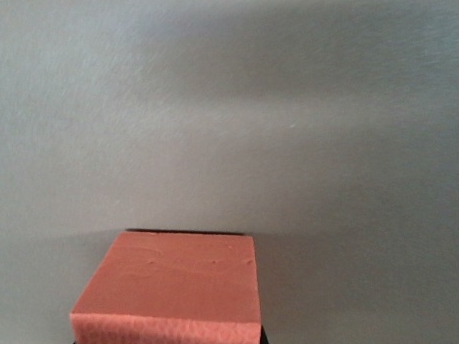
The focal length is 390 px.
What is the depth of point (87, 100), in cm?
16.4
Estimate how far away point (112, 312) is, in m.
0.125
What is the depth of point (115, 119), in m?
0.166
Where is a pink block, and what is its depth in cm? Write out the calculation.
Location: (166, 317)
Edge pixels: (75, 337), (259, 337)
Span in pixels = 259 - 75 = 184 px
True span ≈ 6.1 cm
Distance = focal length * true span / span in pixels = 390 * 6.1 / 184 = 12.9 cm
